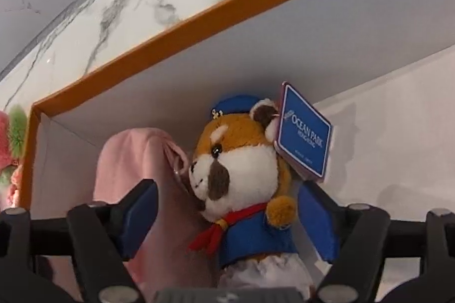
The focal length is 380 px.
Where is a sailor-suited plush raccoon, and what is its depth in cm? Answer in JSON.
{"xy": [239, 178], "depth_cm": 17.6}
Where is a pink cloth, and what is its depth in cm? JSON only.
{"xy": [137, 154], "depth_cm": 18.8}
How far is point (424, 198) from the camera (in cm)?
18.2
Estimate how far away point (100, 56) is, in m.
0.39
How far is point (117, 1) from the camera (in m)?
0.44
